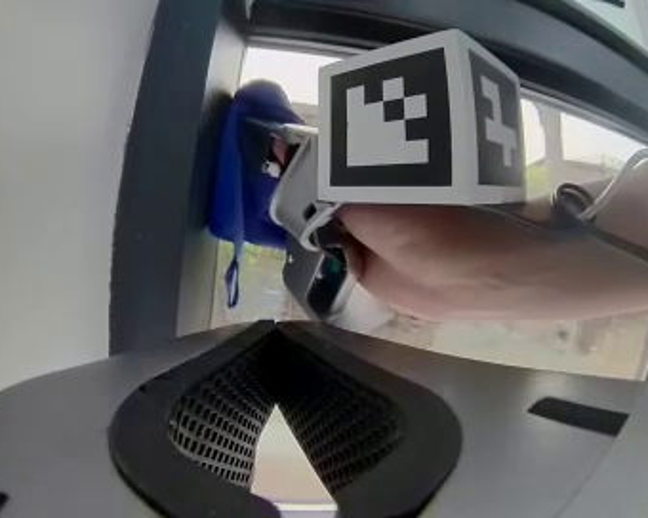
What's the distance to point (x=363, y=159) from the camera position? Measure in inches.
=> Roughly 4.2 in.
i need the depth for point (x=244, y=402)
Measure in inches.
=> Roughly 3.8 in.
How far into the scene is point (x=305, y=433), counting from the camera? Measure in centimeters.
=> Roughly 10.6 cm.
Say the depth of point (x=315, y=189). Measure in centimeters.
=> Roughly 13.2 cm.
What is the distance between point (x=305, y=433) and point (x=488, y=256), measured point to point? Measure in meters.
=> Roughly 0.099 m.
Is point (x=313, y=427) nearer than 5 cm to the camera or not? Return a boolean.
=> False
